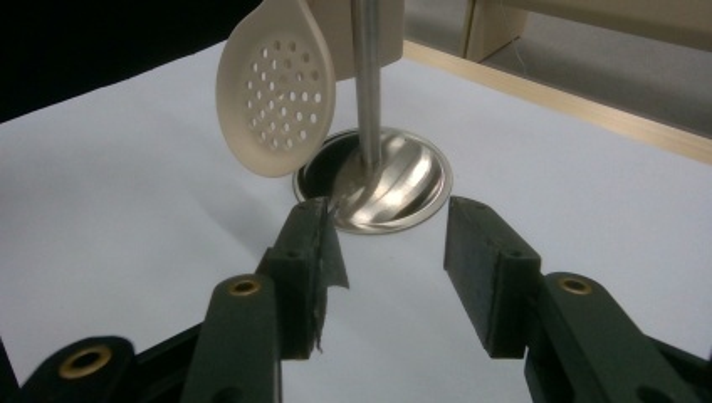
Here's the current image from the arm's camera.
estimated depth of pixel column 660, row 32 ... 131.4 cm
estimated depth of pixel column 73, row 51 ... 58.1 cm
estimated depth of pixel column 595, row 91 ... 175.6 cm
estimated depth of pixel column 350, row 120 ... 41.3 cm
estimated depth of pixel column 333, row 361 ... 22.9 cm
